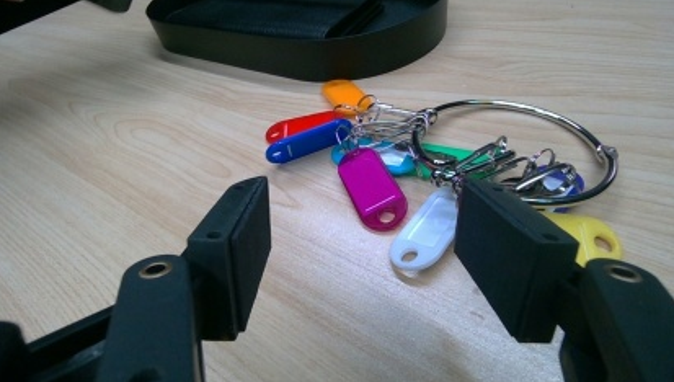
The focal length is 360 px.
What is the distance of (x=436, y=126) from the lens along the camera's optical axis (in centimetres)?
19.2

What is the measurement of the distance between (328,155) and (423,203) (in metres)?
0.061

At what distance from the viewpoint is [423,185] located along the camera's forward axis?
0.164 meters

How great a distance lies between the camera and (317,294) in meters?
0.135

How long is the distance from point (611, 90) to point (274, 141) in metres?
0.185

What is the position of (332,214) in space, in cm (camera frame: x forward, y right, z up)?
(16.1, -0.2, -1.1)

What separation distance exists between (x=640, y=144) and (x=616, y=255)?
7.0 centimetres

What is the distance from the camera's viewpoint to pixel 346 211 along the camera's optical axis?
16.1 centimetres

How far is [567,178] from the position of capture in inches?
5.45

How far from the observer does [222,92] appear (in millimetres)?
257

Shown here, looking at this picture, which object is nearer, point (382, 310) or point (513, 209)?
point (513, 209)

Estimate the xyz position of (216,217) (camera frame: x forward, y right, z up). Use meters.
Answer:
(0.077, -0.026, -0.006)

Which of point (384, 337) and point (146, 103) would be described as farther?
point (146, 103)

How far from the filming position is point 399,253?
13.6cm

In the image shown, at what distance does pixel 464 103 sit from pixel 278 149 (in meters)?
0.106

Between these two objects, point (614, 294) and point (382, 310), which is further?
point (382, 310)

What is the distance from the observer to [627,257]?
0.416ft

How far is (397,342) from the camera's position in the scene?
4.66 inches

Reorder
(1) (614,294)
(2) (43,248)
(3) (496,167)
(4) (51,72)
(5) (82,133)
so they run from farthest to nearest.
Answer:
(4) (51,72) > (5) (82,133) > (2) (43,248) > (3) (496,167) > (1) (614,294)

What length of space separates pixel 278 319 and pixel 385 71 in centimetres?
17.5

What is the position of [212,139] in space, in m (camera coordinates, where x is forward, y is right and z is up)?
(0.218, -0.076, 0.032)

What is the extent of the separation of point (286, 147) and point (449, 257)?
0.314 feet

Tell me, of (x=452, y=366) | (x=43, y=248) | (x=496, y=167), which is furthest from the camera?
(x=43, y=248)
